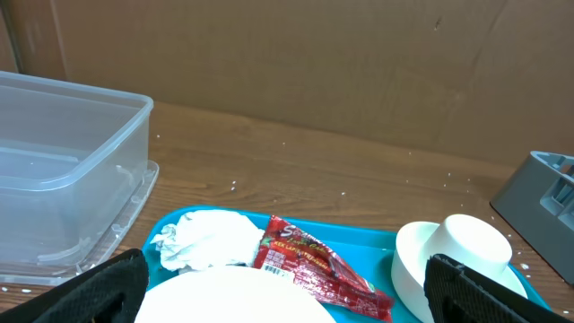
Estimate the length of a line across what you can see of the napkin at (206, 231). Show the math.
Physical span ≈ 5.3 cm
Opposite edges: (205, 211), (210, 266)
Span in the image = √((210 − 205)² + (266 − 211)²) = 55 px
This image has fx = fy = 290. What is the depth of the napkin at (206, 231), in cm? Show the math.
Depth = focal length × physical span / span in the image = 290 × 5.3 / 55 = 27.9 cm
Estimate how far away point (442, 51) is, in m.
0.537
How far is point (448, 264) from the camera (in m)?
0.084
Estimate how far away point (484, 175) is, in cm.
58.7
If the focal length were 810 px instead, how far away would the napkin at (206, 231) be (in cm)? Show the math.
Depth = focal length × physical span / span in the image = 810 × 5.3 / 55 = 78.1 cm
